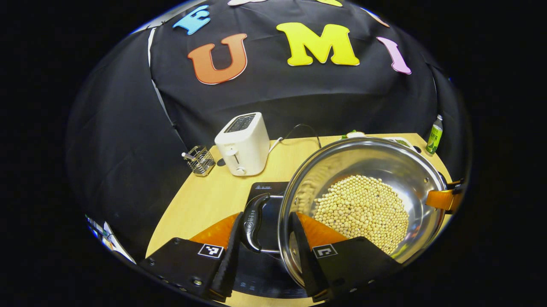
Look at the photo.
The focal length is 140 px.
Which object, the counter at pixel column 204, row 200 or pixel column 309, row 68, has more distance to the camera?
Pixel column 309, row 68 is further.
